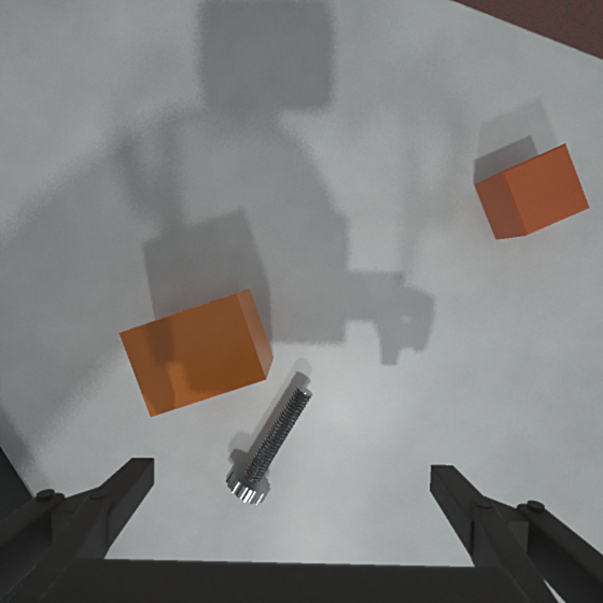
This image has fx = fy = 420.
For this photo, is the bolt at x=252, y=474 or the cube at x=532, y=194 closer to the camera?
the cube
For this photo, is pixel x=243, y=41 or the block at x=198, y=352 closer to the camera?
the block at x=198, y=352
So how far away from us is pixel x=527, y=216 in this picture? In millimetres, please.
around 192 mm
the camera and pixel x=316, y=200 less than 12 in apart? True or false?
true
